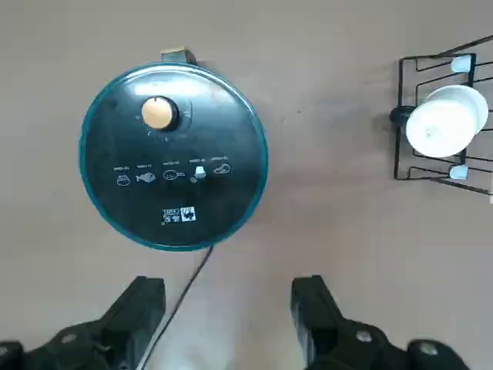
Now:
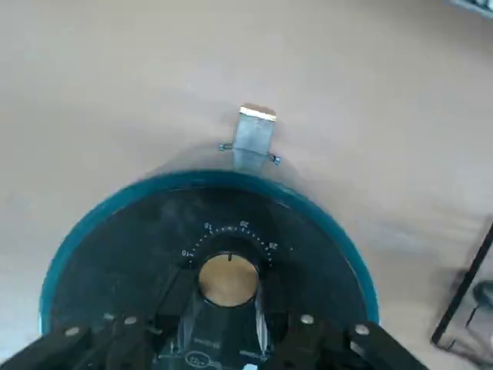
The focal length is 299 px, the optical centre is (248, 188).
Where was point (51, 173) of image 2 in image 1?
[75, 164]
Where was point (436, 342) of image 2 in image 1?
[396, 177]
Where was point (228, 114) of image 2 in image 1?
hidden
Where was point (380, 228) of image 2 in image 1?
[315, 106]
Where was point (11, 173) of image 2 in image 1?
[51, 175]
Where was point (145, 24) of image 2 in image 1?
[91, 34]
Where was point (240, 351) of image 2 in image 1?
[189, 161]
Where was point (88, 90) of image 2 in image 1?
[75, 96]
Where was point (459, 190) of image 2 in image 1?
[361, 51]
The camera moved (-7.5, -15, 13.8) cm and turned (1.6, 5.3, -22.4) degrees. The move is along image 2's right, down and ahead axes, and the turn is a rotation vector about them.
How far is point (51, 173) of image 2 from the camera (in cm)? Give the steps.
Same point in image 1: (75, 164)
Lens distortion: small
Corrected for the turn = (75, 164) rotated by (-1.6, -5.3, 22.4) degrees = (60, 98)
Shift in y = 98 - 173 = -75 px
Pixels from centre = 98 - 188 = -90 px
Depth = (focal length * move down - pixels from centre * move ahead) / shift = (299 * (-15) - (-90) * 13.8) / (-75) = (-4485 - (-1242)) / (-75) = -3243 / (-75) = 43.2 cm
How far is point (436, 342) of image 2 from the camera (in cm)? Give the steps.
Same point in image 1: (396, 177)
Lens distortion: small
Corrected for the turn = (396, 177) rotated by (-1.6, -5.3, 22.4) degrees = (356, 235)
Shift in y = 235 - 342 = -107 px
Pixels from centre = 235 - 188 = 47 px
Depth = (focal length * move down - pixels from centre * move ahead) / shift = (299 * (-15) - 47 * 13.8) / (-107) = (-4485 - 648.6) / (-107) = -5133.6 / (-107) = 48.0 cm
